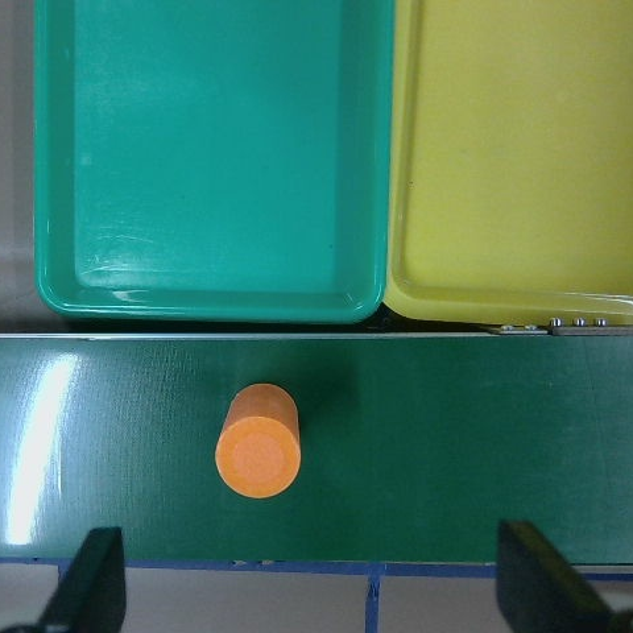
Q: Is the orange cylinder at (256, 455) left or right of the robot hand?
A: left
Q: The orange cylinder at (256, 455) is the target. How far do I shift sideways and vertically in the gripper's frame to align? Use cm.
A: left by 1.5 cm / down by 2.8 cm
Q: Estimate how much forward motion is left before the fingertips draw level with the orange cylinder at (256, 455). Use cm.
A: 14.5 cm
